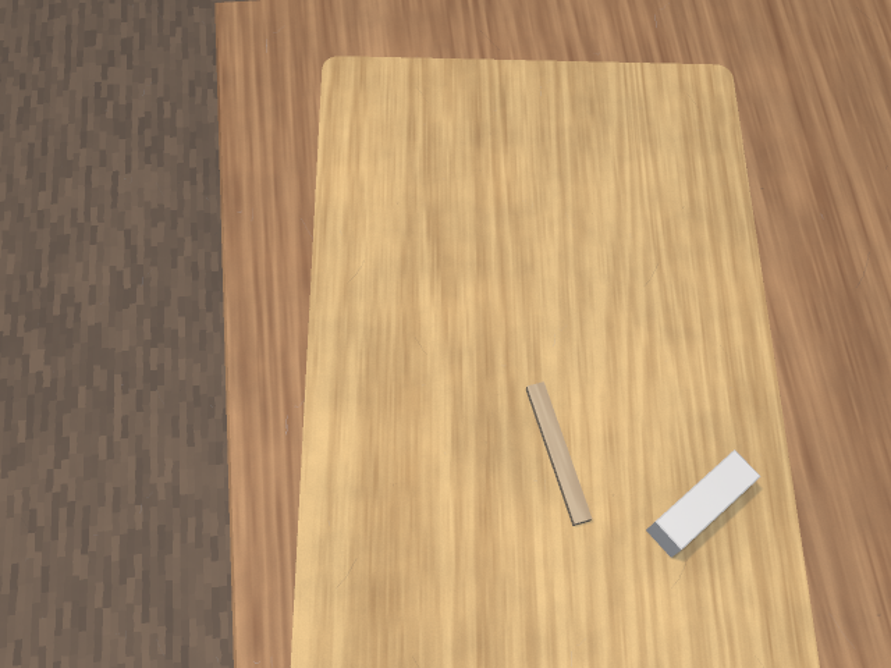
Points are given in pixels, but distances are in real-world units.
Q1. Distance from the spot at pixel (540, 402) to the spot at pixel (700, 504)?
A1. 11.2 centimeters

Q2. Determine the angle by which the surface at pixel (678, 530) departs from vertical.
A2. 89°

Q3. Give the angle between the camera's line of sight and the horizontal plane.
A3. 67°

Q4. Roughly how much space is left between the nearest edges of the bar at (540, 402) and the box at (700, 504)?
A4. 3.3 centimeters

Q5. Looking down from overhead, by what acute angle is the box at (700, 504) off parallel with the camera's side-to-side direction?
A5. 40°

